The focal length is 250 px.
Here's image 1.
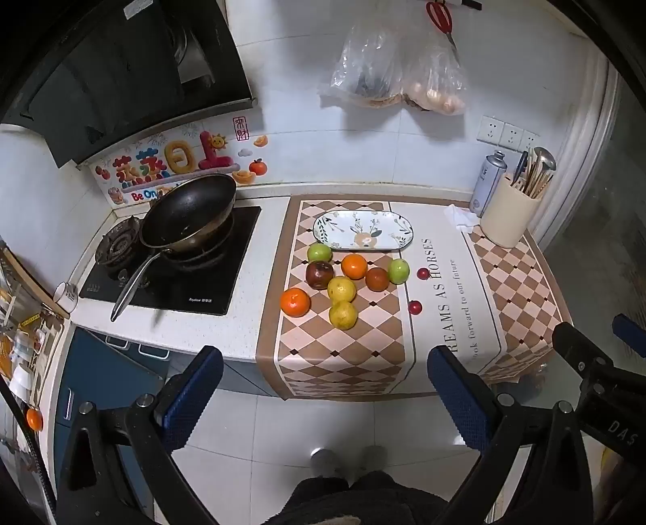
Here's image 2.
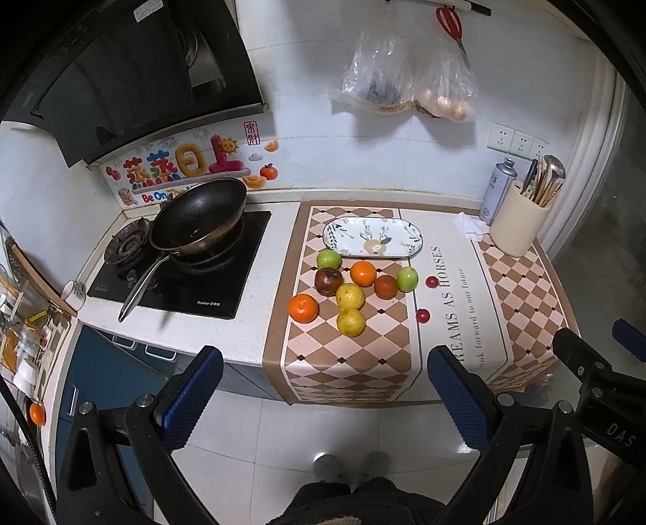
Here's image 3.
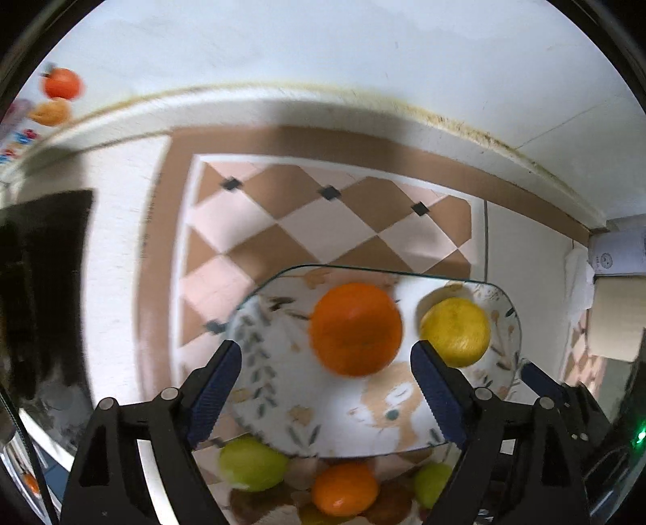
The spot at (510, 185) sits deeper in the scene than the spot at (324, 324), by 7.6 cm.
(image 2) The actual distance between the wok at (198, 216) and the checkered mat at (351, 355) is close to 61.1 cm.
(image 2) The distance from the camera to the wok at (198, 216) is 69.4 cm.
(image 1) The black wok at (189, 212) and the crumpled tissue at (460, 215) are 86.9 cm apart.
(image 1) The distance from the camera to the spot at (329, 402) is 109.4 cm.
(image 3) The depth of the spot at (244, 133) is 18.7 cm.
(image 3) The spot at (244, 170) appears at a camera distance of 18.8 cm.
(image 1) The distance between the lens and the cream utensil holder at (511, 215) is 55.4 cm.
